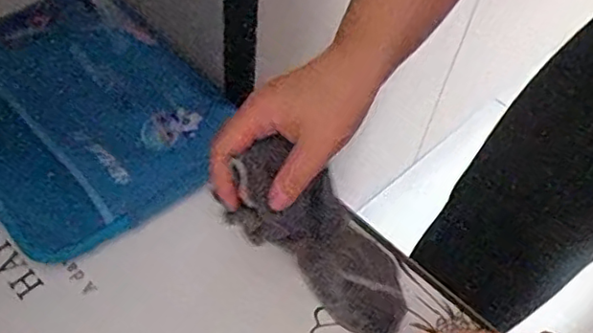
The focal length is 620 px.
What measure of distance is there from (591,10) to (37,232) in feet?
3.406

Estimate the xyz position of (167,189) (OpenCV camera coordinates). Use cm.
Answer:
(-10.7, 2.0, 50.5)

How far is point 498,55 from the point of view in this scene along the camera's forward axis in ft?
3.931

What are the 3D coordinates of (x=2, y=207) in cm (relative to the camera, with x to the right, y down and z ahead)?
(-23.6, 3.3, 48.2)

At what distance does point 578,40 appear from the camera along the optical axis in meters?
0.555

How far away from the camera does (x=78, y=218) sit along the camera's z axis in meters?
0.480

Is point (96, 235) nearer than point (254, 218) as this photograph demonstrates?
No

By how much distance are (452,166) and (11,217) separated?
3.024ft

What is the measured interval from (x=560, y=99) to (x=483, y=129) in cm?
66.8

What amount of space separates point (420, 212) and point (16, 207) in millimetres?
886

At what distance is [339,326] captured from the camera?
45.3 centimetres

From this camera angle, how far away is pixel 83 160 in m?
0.507

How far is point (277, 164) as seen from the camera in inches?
15.88

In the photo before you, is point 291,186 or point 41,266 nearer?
point 291,186

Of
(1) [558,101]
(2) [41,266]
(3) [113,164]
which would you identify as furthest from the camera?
(1) [558,101]

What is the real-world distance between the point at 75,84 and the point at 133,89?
5.4 cm

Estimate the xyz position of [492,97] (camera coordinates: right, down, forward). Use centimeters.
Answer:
(36.9, -12.7, 121.8)

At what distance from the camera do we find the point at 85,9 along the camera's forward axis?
60.7 centimetres

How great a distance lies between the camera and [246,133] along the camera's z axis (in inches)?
15.78

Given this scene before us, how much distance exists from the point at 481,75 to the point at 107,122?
0.851 meters

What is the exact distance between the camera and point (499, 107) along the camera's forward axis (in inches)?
48.13

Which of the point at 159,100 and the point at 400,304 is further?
the point at 159,100

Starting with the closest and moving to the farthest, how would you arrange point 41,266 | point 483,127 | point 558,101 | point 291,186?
point 291,186, point 41,266, point 558,101, point 483,127
